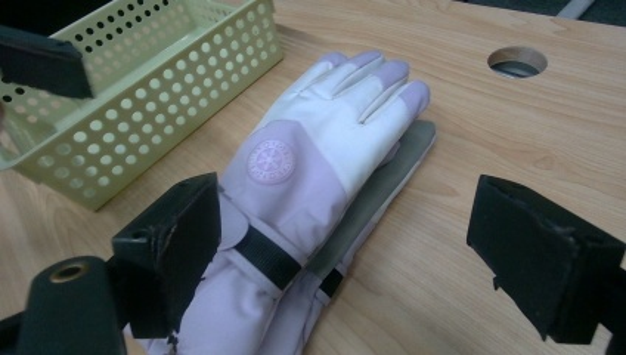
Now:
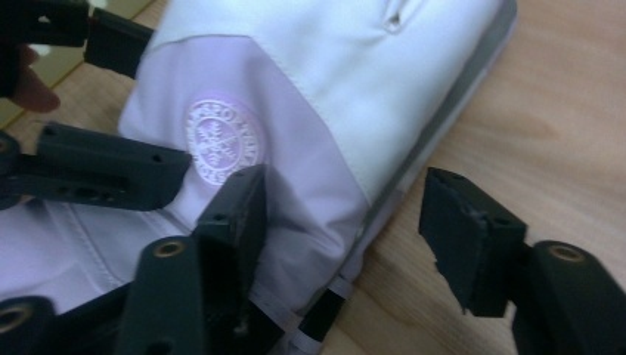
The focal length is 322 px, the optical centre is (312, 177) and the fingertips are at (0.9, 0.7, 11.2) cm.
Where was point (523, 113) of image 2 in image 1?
[441, 182]
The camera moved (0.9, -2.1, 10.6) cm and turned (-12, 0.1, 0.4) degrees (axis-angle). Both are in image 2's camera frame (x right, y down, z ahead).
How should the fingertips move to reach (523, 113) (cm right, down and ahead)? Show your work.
Same point in image 1: (441, 182)
Lens distortion: small
Without the rotation = (441, 182) rotated by (12, -0.1, -0.4) degrees = (443, 113)
Disparity in x = 443 − 523 = -80 px
Pixels from centre = 443 − 312 = 131 px
Depth = (focal length × move right − pixels from centre × move ahead) / disparity = (322 × 0.9 − 131 × 10.6) / (-80) = (289.8 − 1388.6) / (-80) = -1098.8 / (-80) = 13.7 cm
Right of the camera = (x − centre x) × depth / focal length = (523 − 312) × 13.7 / 322 = 9.0 cm
Down from the camera = (y − centre y) × depth / focal length = (113 − 177) × 13.7 / 322 = -2.7 cm
Offset = (right, down, depth) − fingertips = (9.0, -2.7, 13.7) − (0.9, 0.7, 11.2) = (8.1, -3.4, 2.5) cm
Between the fingers? no
